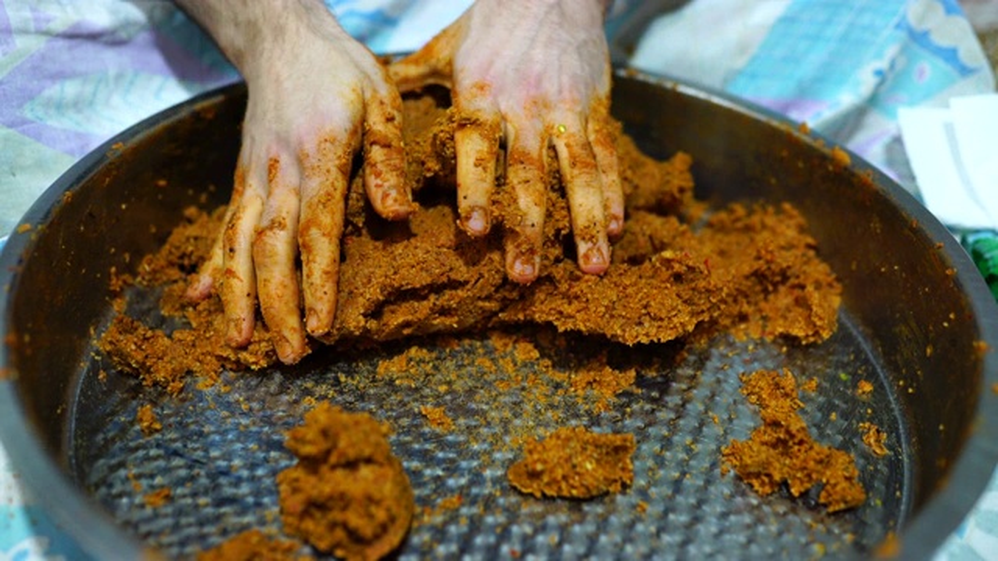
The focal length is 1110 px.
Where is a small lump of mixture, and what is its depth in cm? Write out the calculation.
Position in the image: (789, 448)
Endpoints: (741, 376), (844, 508)
Apparent size = √((844 − 741)² + (508 − 376)²) = 167 px
Physical size ≈ 6.5 cm
Depth = focal length × physical size / apparent size = 1110 × 6.5 / 167 = 43.2 cm
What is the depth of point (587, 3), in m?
0.53
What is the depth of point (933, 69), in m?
0.63
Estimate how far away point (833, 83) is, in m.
0.62
